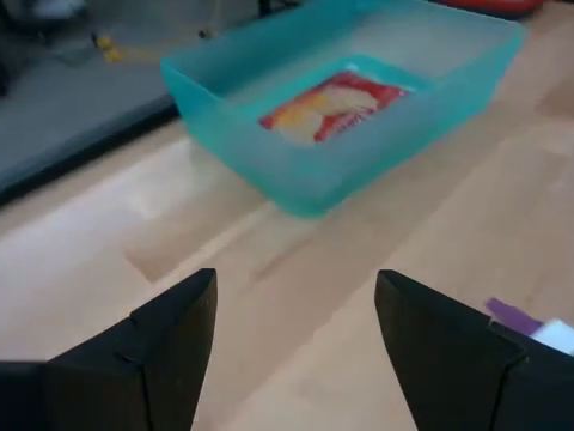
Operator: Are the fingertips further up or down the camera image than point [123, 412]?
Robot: The fingertips are further up in the camera image.
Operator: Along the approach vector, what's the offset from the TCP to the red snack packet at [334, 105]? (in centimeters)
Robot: The red snack packet at [334, 105] lies ahead of the gripper tips, along the gripper axis, by 26.6 cm.
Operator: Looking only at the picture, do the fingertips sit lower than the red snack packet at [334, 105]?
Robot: Yes.
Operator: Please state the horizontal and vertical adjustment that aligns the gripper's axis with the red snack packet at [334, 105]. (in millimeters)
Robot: To line the gripper up with the red snack packet at [334, 105] in its own frame, it should move 56 mm to the right and 32 mm up.
